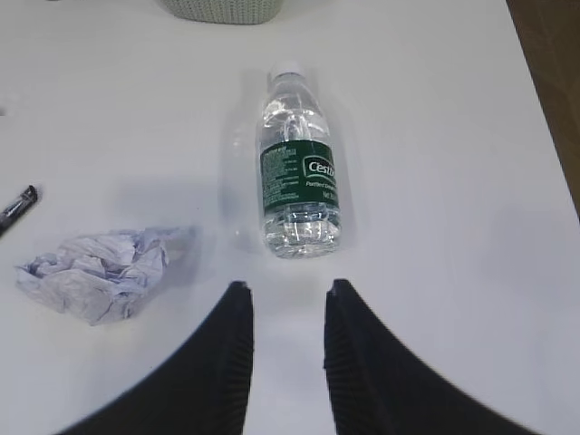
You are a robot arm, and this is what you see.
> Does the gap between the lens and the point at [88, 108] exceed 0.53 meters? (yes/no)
no
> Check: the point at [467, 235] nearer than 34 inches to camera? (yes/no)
yes
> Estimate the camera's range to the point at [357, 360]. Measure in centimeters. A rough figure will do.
8 centimeters
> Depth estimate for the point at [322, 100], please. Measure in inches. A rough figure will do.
17 inches
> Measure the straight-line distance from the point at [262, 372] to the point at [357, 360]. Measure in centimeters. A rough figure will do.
28 centimeters
